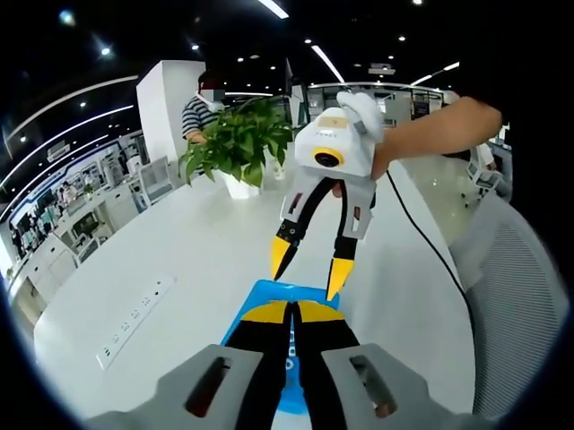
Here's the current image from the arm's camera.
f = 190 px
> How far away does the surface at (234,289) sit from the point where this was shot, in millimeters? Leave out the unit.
319
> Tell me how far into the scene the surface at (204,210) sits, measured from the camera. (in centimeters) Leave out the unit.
63.8
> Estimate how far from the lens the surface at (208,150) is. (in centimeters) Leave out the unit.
52.4
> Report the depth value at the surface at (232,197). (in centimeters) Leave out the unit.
69.7
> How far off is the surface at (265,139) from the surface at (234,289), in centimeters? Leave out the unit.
42.9
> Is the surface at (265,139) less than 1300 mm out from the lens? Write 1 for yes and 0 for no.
1
